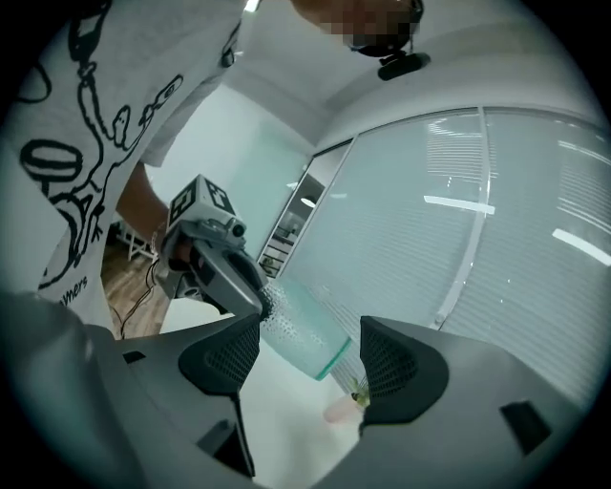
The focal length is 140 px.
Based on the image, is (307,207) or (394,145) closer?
(394,145)

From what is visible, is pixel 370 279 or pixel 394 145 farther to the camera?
pixel 394 145

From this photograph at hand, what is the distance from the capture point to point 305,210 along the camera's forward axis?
225.3 centimetres

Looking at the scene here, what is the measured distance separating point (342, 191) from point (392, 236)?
0.594 metres

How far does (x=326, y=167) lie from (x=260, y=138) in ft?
3.299

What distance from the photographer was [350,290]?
27.37 inches

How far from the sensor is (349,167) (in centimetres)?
111.4

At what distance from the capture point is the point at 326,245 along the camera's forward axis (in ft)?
3.229

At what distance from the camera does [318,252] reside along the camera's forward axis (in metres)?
1.017

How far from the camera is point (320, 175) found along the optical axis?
2.121 meters

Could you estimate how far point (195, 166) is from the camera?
1476 mm

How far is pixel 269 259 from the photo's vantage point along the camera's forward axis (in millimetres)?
2473

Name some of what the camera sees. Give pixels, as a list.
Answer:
- cup (301, 329)

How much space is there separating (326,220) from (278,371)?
96.0 cm

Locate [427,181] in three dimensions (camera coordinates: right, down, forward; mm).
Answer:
(601, -308, 557)

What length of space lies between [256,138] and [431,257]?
223.8cm

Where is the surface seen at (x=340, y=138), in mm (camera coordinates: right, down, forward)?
(417, -1264, 1472)

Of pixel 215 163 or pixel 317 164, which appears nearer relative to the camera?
pixel 215 163
